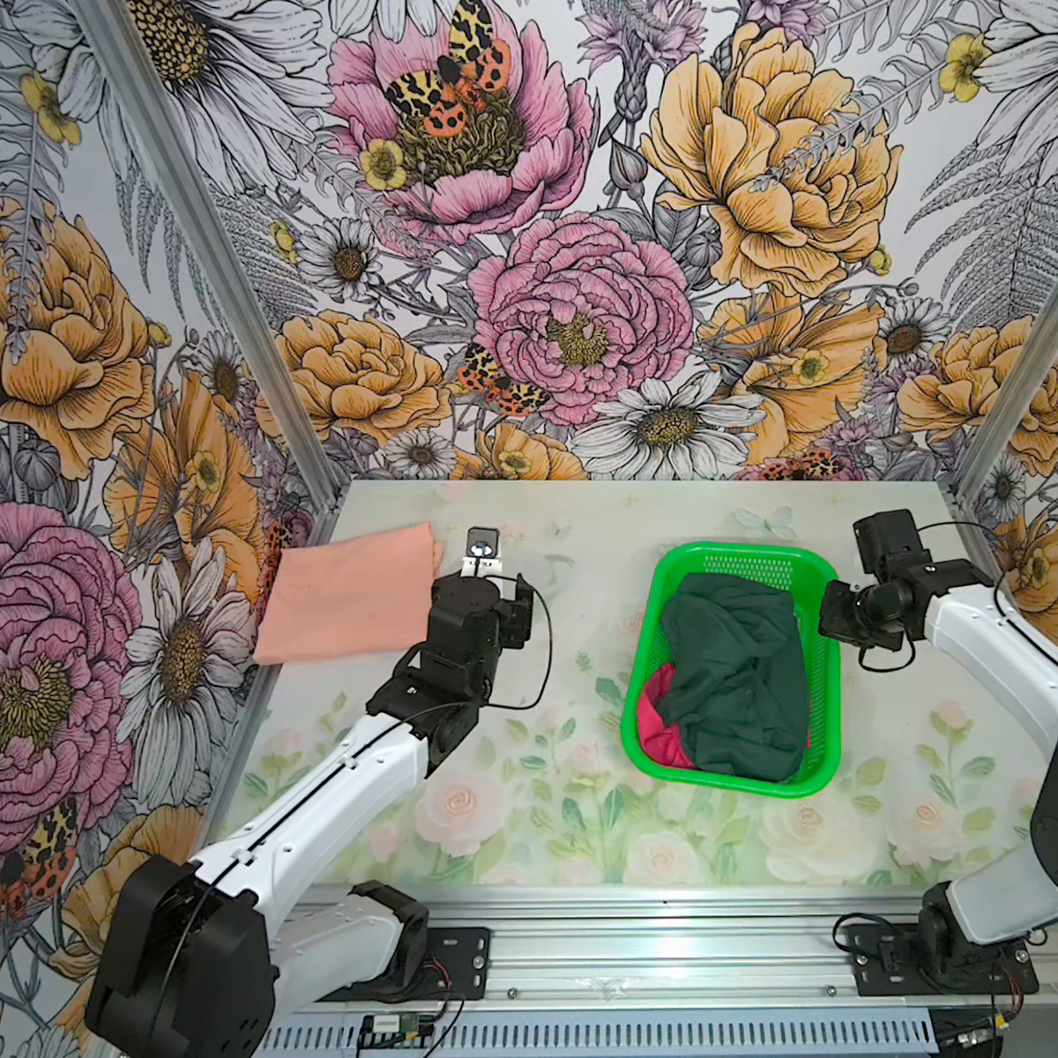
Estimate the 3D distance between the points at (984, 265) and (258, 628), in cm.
119.7
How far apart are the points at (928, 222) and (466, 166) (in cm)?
62.0
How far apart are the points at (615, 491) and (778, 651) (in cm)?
47.4
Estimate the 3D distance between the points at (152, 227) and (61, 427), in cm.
29.8
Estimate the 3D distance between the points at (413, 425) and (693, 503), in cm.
51.6
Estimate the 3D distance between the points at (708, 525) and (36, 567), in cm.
91.2
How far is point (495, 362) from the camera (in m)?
1.074
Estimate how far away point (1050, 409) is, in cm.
104.3
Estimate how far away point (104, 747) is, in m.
0.734
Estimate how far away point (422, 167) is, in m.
0.854
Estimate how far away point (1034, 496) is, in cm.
108.8
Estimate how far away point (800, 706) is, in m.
0.902
